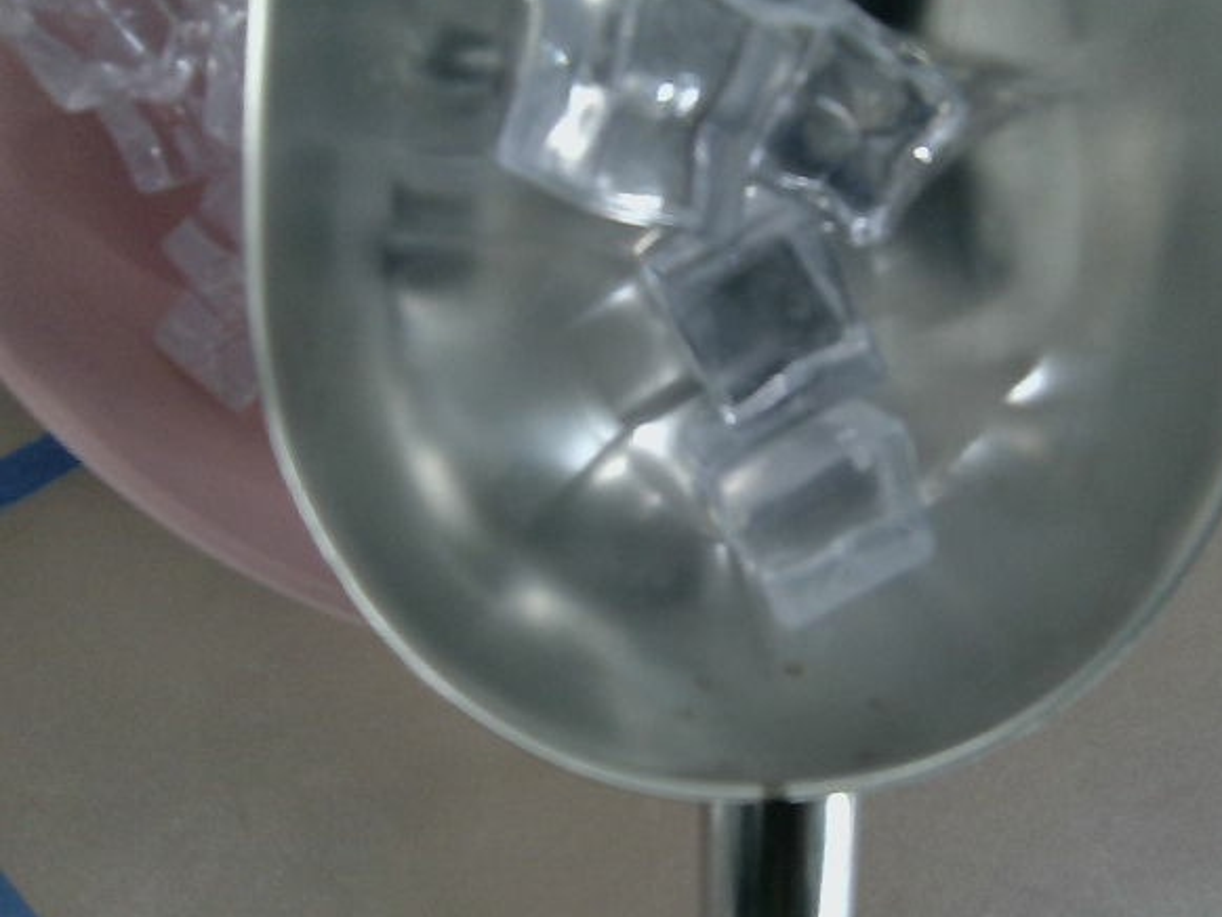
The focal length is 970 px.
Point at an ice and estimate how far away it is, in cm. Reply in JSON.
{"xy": [646, 91], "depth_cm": 11.2}
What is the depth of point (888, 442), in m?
0.11
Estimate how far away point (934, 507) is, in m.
0.11
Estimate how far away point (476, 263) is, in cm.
11.3
